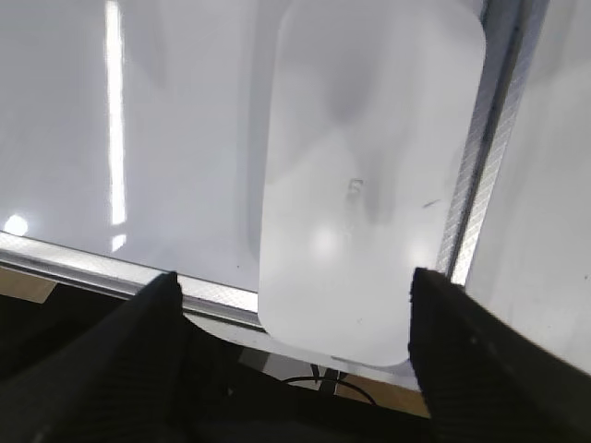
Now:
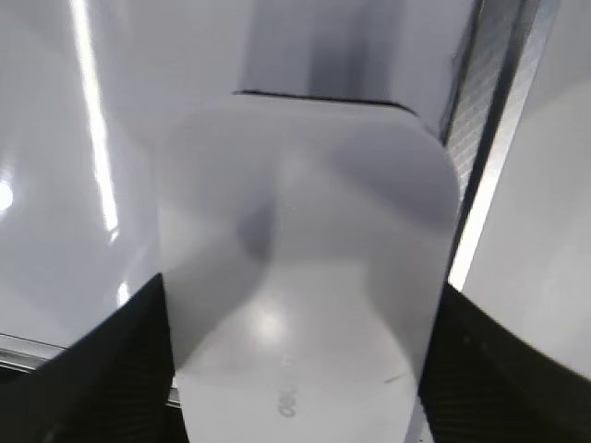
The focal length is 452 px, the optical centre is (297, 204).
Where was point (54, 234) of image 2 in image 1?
[95, 125]
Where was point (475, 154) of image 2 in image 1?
[511, 15]
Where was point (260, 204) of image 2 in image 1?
out of view
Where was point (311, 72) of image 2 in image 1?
out of view
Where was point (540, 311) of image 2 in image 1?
[571, 203]
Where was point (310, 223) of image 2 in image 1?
out of view
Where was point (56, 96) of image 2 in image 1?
out of view
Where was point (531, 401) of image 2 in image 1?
on the gripper
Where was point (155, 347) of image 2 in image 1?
on the gripper
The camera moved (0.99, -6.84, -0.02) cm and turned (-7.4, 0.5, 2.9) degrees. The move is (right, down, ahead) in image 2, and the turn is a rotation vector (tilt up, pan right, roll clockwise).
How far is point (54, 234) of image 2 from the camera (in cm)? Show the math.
In image 1: (95, 125)
Lens distortion: small
With the camera's turn undone = (95, 125) rotated by (7.4, -0.5, -2.9) degrees = (79, 74)
Parallax in y = 74 − 234 = -160 px
Pixels from centre = 74 − 204 = -130 px
Depth = (focal length × move down − pixels from centre × move ahead) ÷ parallax = (452 × (-6.84) − (-130) × (-0.02)) ÷ (-160) = (-3091.68 − 2.6) ÷ (-160) = -3094.28 ÷ (-160) = 19.3 cm
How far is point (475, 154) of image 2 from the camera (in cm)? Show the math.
In image 1: (511, 15)
Lens distortion: small
With the camera's turn undone = (511, 15) rotated by (7.4, -0.5, -2.9) degrees = (509, -68)
Parallax in y = -68 − 154 = -222 px
Pixels from centre = -68 − 204 = -272 px
Depth = (focal length × move down − pixels from centre × move ahead) ÷ parallax = (452 × (-6.84) − (-272) × (-0.02)) ÷ (-222) = (-3091.68 − 5.44) ÷ (-222) = -3097.12 ÷ (-222) = 14.0 cm
